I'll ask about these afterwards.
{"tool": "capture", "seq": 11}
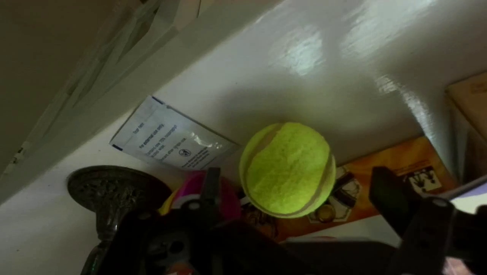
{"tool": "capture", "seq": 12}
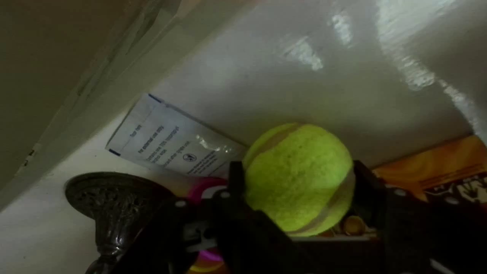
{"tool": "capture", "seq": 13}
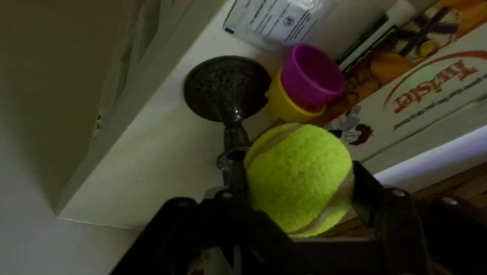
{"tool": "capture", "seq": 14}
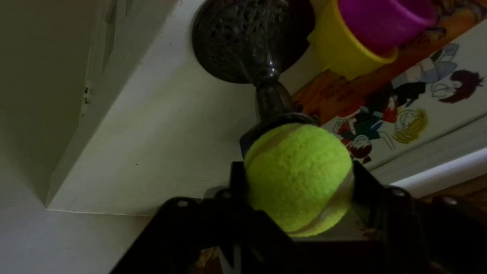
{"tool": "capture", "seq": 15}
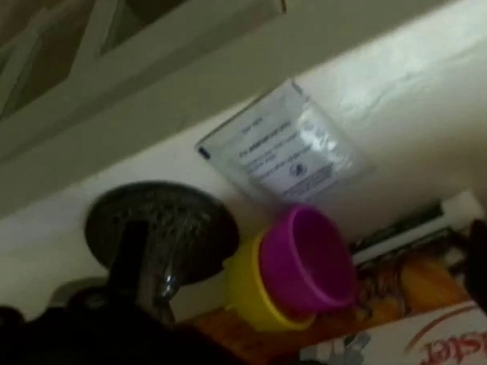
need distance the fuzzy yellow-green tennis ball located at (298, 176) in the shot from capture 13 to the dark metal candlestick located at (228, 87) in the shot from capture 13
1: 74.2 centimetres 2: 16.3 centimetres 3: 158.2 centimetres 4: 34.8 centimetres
2
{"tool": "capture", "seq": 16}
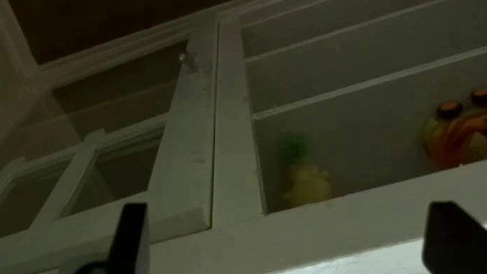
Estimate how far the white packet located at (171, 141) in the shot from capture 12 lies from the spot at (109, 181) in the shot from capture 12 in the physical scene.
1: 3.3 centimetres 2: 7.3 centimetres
2
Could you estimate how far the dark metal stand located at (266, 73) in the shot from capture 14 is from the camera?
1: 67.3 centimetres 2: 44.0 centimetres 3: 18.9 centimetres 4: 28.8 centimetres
3
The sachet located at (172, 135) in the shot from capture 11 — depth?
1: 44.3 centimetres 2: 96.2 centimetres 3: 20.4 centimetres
3
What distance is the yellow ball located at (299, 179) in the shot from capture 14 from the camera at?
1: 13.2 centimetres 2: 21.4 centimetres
1
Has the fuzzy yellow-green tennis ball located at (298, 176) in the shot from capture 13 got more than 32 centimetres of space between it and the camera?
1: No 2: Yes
1
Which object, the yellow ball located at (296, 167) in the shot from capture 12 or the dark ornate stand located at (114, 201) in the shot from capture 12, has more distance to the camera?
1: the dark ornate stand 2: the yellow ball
1
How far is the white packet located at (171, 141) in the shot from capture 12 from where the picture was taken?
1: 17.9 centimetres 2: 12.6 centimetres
1
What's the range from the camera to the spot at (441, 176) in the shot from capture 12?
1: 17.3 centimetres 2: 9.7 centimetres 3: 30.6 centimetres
1
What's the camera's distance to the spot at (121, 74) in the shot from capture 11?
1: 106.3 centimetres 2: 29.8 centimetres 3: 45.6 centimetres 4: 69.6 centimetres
2
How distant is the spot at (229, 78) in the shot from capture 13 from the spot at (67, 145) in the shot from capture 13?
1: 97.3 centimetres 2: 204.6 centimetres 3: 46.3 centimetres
3
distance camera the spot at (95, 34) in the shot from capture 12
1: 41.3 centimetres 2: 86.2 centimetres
2
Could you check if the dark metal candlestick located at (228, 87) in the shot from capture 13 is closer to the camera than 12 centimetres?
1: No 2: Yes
1
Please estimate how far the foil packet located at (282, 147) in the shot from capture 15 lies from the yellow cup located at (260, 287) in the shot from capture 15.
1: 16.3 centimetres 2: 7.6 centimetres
2
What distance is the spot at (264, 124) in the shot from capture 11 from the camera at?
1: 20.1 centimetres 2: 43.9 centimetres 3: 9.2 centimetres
1
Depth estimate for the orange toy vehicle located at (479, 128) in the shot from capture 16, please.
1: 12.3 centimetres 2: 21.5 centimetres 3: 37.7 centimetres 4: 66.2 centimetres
4
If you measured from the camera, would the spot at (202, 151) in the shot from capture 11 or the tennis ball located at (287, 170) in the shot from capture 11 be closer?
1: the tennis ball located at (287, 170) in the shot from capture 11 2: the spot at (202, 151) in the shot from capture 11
1
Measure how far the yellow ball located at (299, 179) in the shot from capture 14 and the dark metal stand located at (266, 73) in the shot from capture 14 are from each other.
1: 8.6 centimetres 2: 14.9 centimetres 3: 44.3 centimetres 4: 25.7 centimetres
1
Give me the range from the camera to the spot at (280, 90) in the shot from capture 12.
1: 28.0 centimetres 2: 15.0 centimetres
2
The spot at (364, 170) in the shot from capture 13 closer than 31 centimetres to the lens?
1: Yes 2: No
1
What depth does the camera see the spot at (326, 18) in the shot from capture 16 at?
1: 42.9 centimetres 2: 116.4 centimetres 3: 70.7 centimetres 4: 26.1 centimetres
2
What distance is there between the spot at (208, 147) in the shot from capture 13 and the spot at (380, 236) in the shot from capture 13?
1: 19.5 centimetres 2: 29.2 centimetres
2
